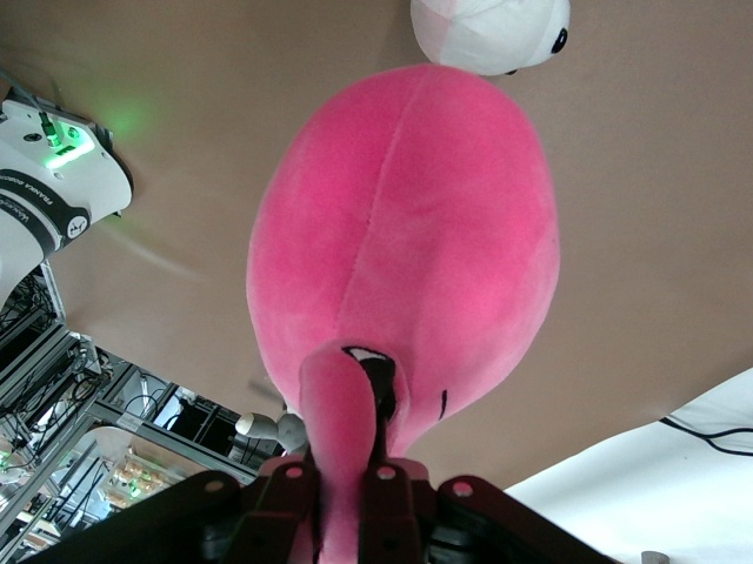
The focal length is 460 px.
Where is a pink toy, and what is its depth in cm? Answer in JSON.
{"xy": [406, 246], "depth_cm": 17.0}
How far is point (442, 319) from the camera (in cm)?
16.5
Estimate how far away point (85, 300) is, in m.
1.041
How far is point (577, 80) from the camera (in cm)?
44.2
